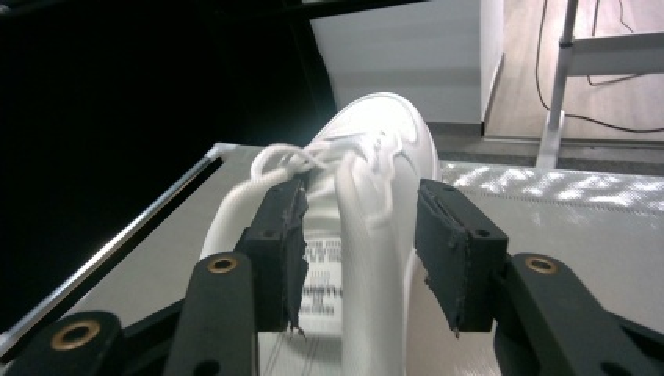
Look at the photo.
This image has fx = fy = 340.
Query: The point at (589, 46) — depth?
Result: 121.5 centimetres.
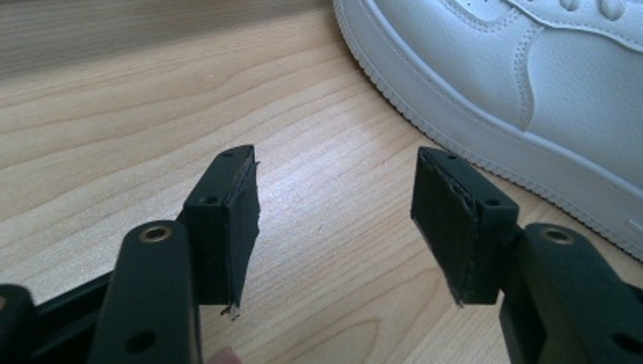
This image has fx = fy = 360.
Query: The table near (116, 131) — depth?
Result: 13.8 centimetres.
